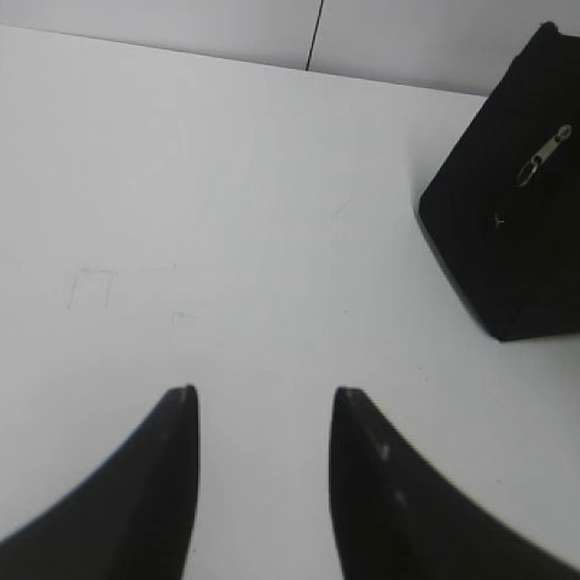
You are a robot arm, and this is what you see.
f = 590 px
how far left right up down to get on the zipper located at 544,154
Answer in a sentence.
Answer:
Correction is 18.8 cm right and 0.7 cm up.
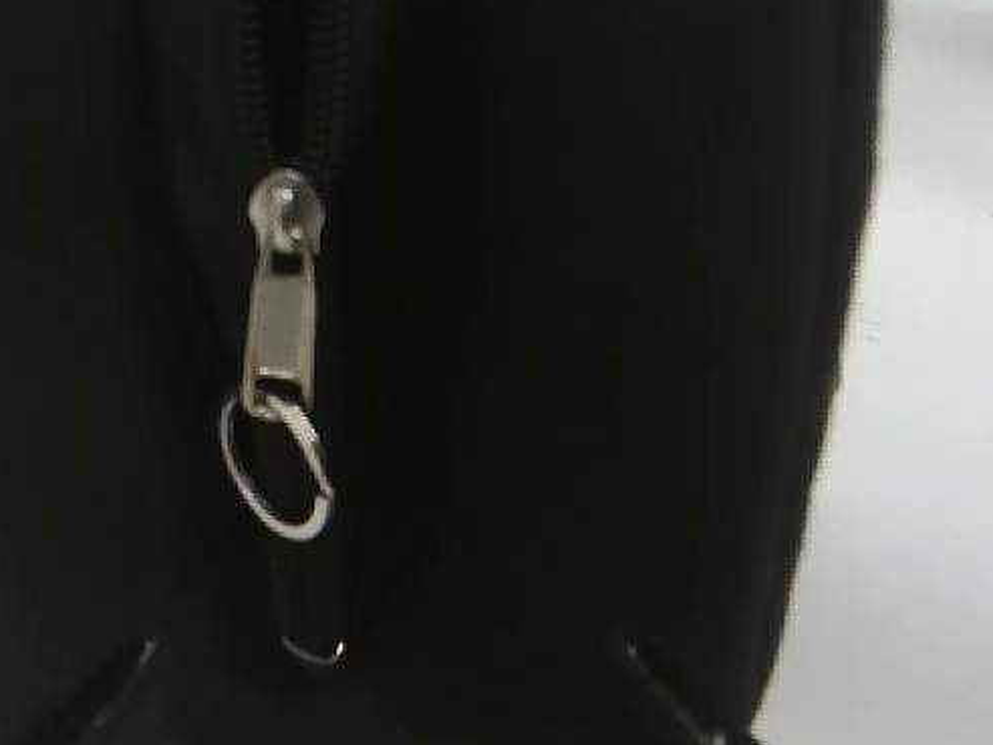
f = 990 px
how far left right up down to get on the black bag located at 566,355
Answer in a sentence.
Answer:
Correction is 2.3 cm right and 3.9 cm up.
